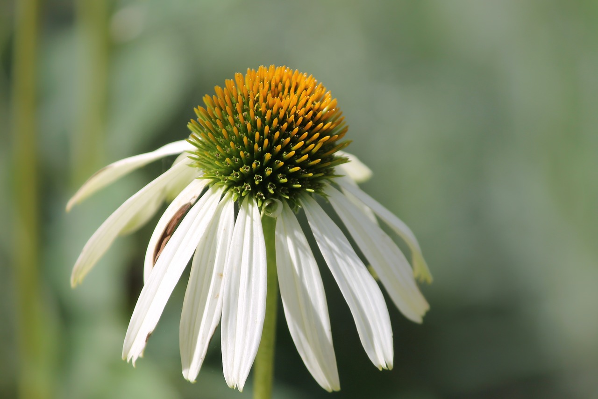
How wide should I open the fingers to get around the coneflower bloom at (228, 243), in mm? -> approximately 69 mm
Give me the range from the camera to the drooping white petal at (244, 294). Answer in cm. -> approximately 16 cm
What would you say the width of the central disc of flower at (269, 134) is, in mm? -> approximately 37 mm
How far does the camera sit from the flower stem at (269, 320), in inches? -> approximately 6 in
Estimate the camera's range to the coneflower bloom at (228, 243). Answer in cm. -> approximately 16 cm
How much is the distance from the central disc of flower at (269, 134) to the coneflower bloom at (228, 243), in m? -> approximately 0.03 m
